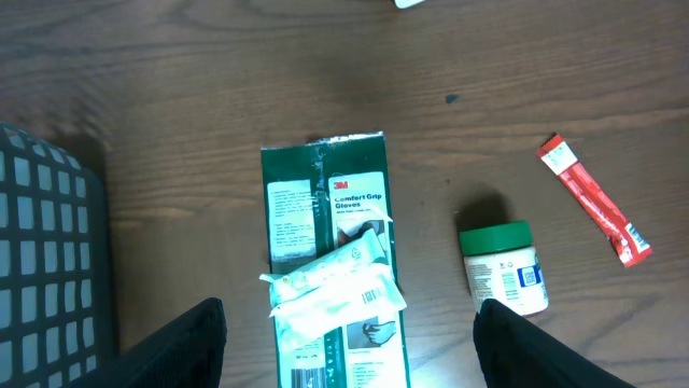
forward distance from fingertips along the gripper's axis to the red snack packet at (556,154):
0.293m
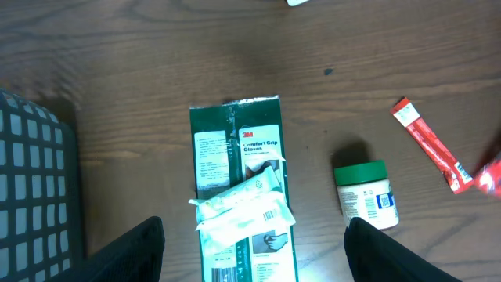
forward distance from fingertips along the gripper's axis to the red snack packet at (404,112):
0.293m
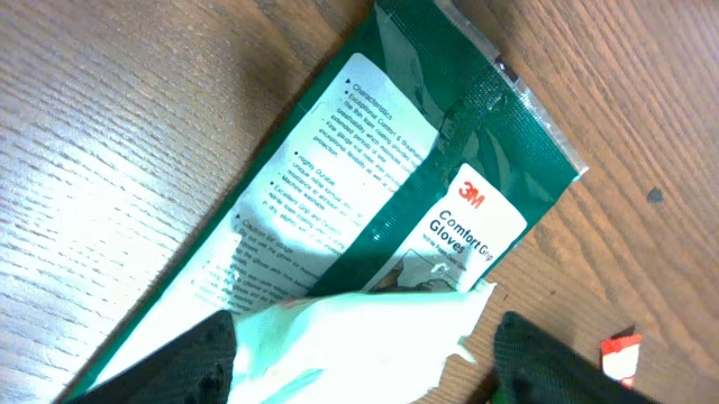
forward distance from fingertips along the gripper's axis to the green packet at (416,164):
0.083m
